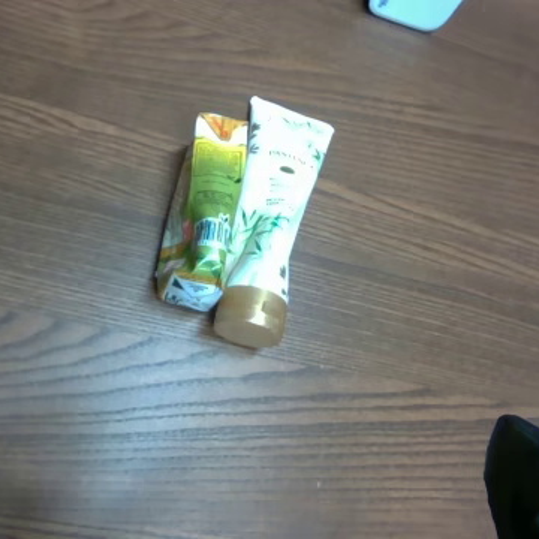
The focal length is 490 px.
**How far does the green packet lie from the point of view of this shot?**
Approximately 12 in.

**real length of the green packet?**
Approximately 5 in.

